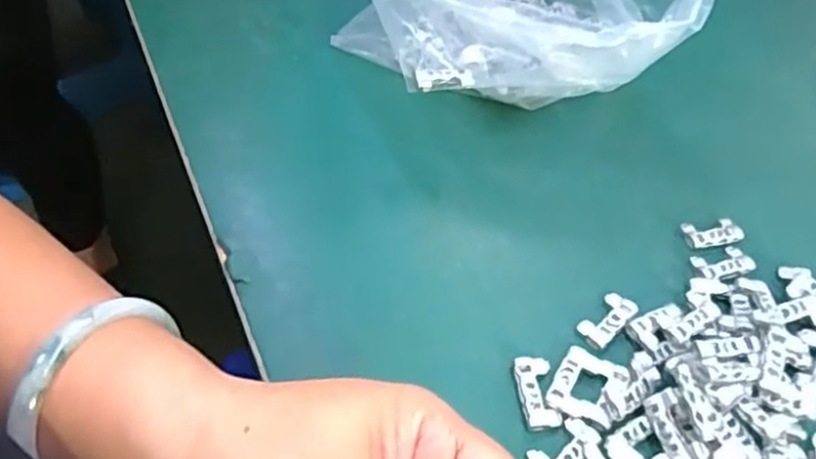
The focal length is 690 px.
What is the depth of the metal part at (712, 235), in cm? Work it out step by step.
Endpoints: (684, 239), (744, 232)
True span ~ 3.2 cm
Span in pixels = sqrt((744 - 684)**2 + (239 - 232)**2) = 60 px
Depth = focal length * true span / span in pixels = 690 * 3.2 / 60 = 36.8 cm
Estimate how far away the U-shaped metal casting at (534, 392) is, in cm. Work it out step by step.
Endpoints: (527, 356), (543, 431)
True span ~ 3.3 cm
Span in pixels = sqrt((543 - 527)**2 + (431 - 356)**2) = 77 px
Depth = focal length * true span / span in pixels = 690 * 3.3 / 77 = 29.6 cm
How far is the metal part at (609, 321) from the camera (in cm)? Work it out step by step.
Endpoints: (627, 298), (587, 343)
True span ~ 2.9 cm
Span in pixels = sqrt((627 - 587)**2 + (343 - 298)**2) = 60 px
Depth = focal length * true span / span in pixels = 690 * 2.9 / 60 = 33.4 cm
